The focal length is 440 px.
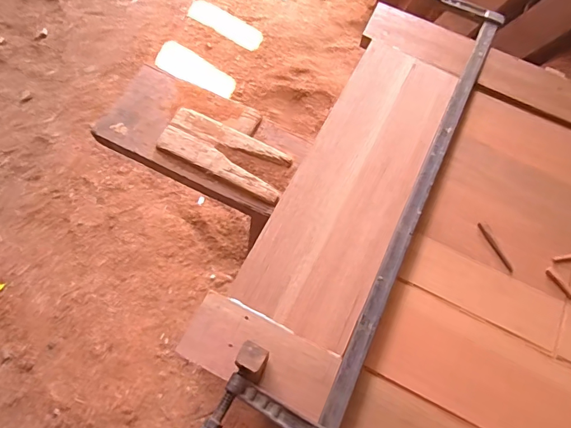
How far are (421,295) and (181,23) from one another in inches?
60.64

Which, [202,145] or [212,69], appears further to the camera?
[212,69]

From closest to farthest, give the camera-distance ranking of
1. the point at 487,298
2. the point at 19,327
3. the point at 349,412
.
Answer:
the point at 349,412, the point at 487,298, the point at 19,327

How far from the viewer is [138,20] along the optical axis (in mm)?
1772

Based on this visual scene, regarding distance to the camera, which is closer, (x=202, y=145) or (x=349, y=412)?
(x=349, y=412)

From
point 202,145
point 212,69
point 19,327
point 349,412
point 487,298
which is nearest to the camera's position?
point 349,412

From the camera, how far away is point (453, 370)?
67.8cm

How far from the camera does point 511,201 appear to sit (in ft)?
2.629

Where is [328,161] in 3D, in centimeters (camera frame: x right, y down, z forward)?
(7.8, -9.4, 79.3)

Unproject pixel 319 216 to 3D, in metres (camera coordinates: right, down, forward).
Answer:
(0.059, 0.004, 0.749)

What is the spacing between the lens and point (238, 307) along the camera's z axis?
0.677 metres

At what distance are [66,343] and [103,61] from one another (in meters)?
1.072

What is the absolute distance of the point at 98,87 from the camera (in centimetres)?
170.6

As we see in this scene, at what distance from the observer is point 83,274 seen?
143.0 cm

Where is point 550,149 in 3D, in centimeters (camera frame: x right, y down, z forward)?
(51.3, -12.5, 84.8)

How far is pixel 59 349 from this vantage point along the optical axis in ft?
4.381

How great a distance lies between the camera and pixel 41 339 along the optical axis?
134.9 cm

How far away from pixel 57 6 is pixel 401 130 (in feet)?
5.325

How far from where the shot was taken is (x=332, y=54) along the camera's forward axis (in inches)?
67.17

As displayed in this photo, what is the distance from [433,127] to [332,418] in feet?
1.842

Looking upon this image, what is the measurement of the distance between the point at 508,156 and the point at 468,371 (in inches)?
16.25

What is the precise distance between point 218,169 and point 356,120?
281 millimetres

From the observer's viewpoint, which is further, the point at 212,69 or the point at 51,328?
the point at 212,69
